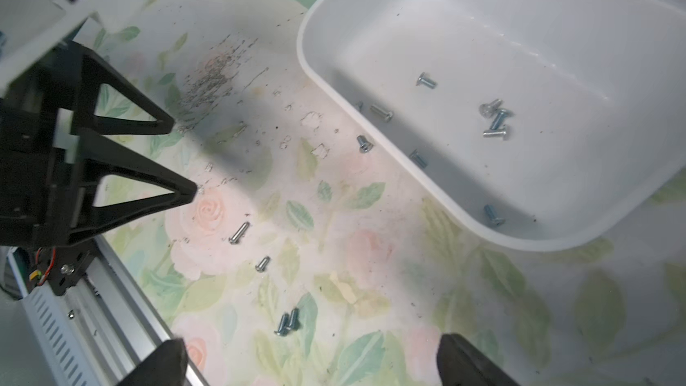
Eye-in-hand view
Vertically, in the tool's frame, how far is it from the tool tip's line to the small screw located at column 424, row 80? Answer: up by 57 millimetres
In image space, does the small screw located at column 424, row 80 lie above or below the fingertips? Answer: above
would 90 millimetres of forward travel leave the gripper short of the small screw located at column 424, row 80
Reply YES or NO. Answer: YES
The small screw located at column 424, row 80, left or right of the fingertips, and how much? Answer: right by 111 millimetres
